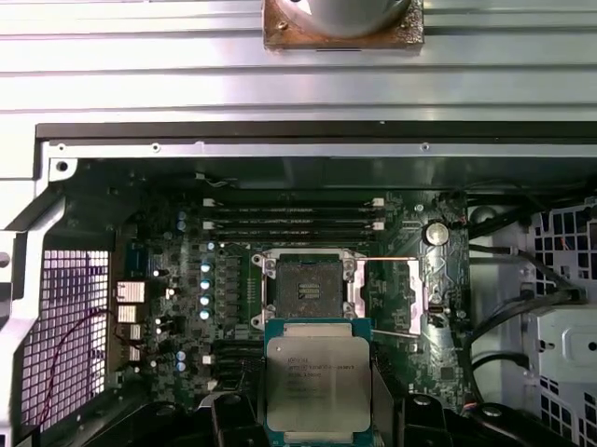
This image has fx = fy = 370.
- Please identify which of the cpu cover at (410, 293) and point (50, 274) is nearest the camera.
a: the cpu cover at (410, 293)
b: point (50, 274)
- b: point (50, 274)
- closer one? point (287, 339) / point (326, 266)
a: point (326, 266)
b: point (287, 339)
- b: point (287, 339)
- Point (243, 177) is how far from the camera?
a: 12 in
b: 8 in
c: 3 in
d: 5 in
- a: 12 in
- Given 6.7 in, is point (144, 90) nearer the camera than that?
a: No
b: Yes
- a: No
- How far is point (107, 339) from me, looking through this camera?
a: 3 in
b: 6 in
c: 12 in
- c: 12 in
